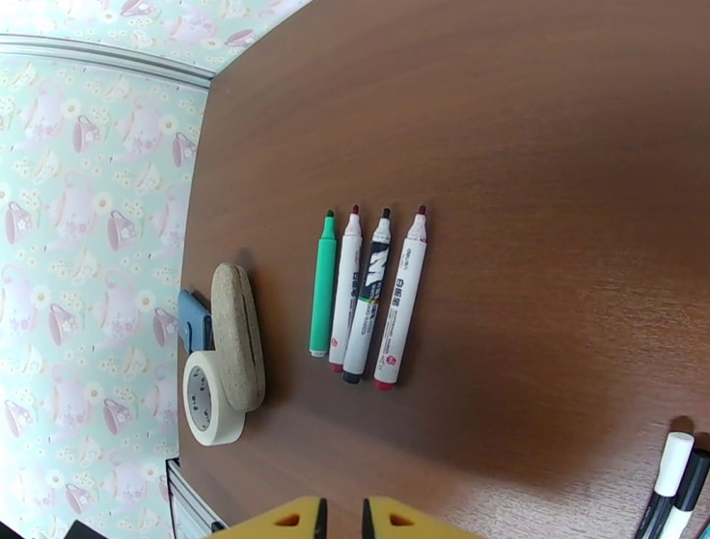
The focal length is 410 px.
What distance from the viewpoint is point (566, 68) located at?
207 millimetres

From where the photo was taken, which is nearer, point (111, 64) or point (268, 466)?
point (268, 466)

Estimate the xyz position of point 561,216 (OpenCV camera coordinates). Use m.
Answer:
(0.118, -0.032, 0.210)

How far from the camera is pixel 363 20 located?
1.165ft

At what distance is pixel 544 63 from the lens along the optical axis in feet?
0.72

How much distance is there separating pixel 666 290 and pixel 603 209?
0.06 m

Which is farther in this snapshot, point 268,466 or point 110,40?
point 110,40

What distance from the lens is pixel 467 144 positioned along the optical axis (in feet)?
0.86

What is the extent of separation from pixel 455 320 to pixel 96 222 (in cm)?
59.2

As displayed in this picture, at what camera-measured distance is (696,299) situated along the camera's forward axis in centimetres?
14.7

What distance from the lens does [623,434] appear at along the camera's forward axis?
0.547ft

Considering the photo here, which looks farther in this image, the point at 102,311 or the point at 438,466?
the point at 102,311

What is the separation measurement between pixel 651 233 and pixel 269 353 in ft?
1.17

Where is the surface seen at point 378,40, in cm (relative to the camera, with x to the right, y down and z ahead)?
(2.2, -21.7, 33.6)

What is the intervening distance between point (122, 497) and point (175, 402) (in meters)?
0.22

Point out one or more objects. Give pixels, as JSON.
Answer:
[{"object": "tape roll", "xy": [202, 397]}]

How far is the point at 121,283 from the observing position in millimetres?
599

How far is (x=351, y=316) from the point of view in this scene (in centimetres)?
31.0
